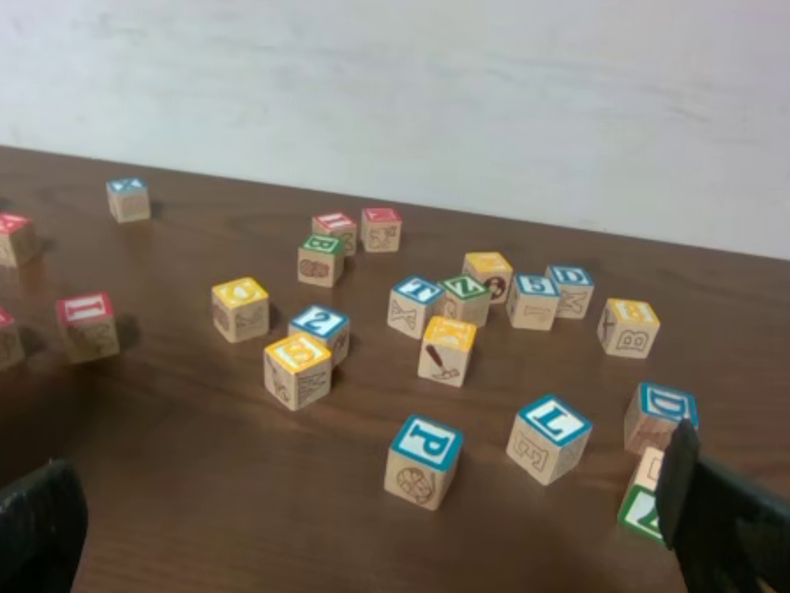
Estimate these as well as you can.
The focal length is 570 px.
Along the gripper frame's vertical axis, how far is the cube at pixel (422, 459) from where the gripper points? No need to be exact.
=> It's 0.11 m down in the gripper's frame.
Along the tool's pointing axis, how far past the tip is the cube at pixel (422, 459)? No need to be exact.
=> The cube at pixel (422, 459): 0.15 m.
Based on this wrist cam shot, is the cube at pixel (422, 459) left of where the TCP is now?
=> no
